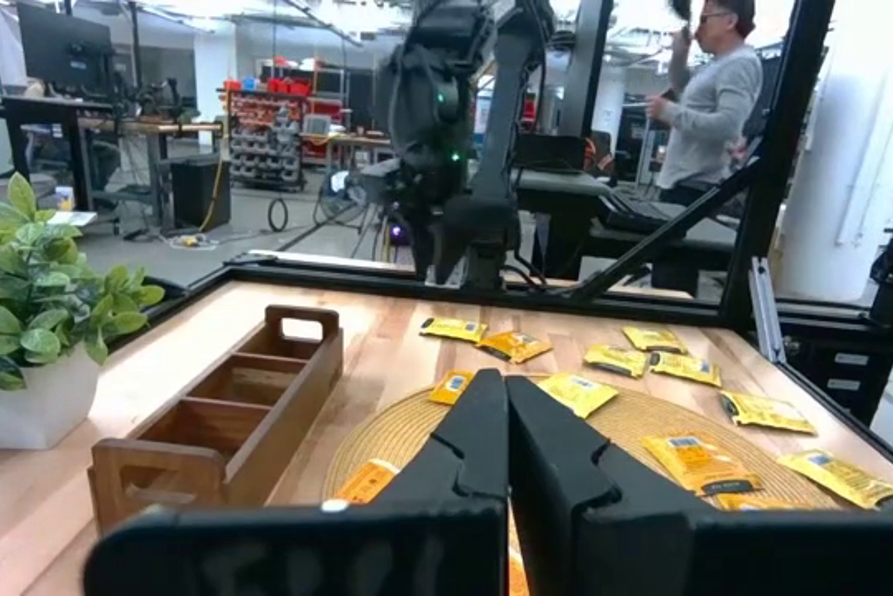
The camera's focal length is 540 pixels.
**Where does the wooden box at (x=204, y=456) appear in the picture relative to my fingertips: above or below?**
In the picture, the wooden box at (x=204, y=456) is below the fingertips.

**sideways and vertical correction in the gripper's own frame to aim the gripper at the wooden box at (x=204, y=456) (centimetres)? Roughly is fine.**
Move 15 centimetres left and 13 centimetres down.

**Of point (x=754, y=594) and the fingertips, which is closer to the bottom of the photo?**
Point (x=754, y=594) is nearer the bottom of the photo than the fingertips.

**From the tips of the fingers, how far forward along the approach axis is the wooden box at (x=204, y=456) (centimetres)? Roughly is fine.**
Roughly 15 centimetres ahead of the tips.

